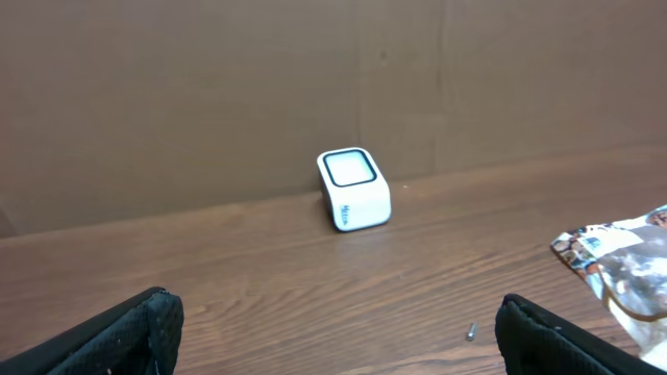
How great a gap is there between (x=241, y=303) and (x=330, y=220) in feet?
0.65

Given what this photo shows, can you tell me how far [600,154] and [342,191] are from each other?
22.59 inches

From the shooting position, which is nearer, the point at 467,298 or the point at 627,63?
the point at 467,298

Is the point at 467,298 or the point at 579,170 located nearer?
the point at 467,298

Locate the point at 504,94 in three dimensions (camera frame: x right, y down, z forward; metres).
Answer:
(0.317, -0.175, 0.626)

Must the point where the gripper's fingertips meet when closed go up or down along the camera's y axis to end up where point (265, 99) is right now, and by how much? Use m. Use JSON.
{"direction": "up", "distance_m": 0.182}

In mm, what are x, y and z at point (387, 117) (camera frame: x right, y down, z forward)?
(95, -128, 610)

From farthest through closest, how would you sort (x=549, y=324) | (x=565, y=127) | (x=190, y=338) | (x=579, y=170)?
(x=565, y=127) > (x=579, y=170) > (x=190, y=338) > (x=549, y=324)

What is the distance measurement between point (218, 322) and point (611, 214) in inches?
22.26

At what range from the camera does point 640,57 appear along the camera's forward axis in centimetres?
63.7

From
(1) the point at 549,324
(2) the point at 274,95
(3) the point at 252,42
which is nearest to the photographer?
(1) the point at 549,324

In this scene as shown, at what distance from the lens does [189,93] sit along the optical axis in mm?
545

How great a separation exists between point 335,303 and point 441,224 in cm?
21.6

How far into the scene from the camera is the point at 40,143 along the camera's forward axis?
1.789ft

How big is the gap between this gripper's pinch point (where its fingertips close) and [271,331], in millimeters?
294

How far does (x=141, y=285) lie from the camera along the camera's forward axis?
17.25 inches

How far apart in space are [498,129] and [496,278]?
362mm

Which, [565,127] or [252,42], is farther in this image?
[565,127]

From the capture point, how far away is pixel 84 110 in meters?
0.54

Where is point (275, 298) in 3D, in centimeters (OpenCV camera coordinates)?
(-6.9, 13.0, 40.0)

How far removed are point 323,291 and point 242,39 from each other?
394mm

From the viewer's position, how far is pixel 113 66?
513 millimetres

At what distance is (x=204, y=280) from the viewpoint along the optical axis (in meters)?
0.44

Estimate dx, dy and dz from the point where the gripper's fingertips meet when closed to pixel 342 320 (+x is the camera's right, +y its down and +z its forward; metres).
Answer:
(0.010, 0.108, 0.268)

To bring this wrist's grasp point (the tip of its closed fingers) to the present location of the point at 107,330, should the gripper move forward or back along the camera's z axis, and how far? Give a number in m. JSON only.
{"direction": "back", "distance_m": 0.025}

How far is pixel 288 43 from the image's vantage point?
533mm

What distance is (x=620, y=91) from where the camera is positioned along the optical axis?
26.00 inches
